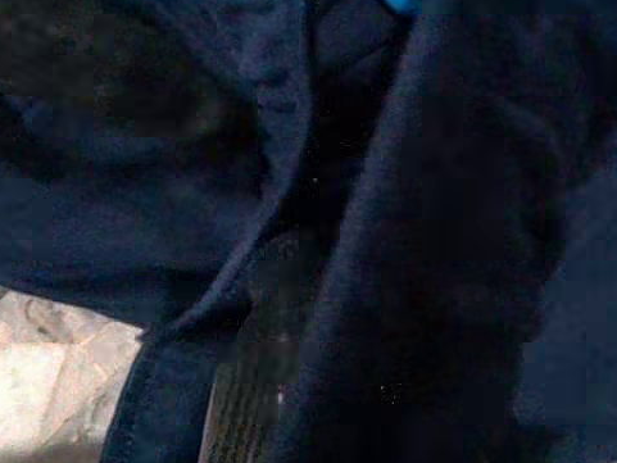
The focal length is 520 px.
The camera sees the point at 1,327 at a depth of 81.0cm.
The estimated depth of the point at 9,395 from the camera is 75.3cm.
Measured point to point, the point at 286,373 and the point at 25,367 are 85.5cm apart.
